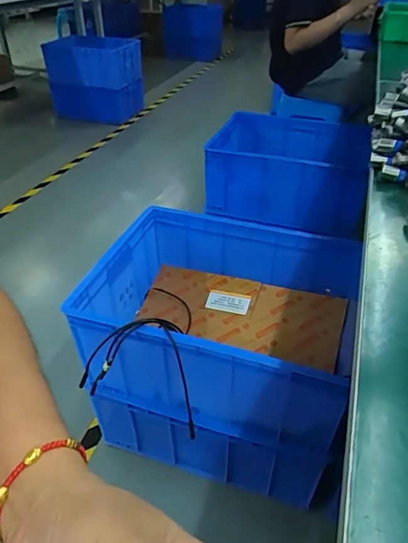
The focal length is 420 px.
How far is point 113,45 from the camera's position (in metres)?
2.446

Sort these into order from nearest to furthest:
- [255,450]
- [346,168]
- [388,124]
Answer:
1. [388,124]
2. [255,450]
3. [346,168]

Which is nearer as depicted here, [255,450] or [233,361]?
[233,361]

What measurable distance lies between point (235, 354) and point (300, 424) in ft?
0.626

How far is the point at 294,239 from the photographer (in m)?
0.976

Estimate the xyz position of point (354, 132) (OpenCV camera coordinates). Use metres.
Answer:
(0.493, -0.454, 1.383)

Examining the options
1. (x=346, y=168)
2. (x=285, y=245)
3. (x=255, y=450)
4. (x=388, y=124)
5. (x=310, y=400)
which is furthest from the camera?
(x=346, y=168)

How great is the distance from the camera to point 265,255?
3.311 feet

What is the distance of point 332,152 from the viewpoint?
1.543m

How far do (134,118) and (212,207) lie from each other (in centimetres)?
156.4

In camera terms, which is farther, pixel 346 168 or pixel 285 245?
pixel 346 168

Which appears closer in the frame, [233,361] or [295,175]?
[233,361]

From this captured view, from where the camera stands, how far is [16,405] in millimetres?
261

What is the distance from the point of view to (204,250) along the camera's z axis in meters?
1.050

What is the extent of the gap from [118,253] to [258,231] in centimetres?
32.8

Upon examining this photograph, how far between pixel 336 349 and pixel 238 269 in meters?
0.306

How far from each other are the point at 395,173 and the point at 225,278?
1.732 ft

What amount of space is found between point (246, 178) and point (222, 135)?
0.285 meters

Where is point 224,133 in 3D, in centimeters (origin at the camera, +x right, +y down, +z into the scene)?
(7.5, -50.8, 155.6)

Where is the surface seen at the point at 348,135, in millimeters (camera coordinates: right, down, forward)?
(491, -463, 1444)

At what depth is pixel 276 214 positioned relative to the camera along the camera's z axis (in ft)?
4.595

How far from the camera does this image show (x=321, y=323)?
35.61 inches

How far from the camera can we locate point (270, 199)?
1.384 meters
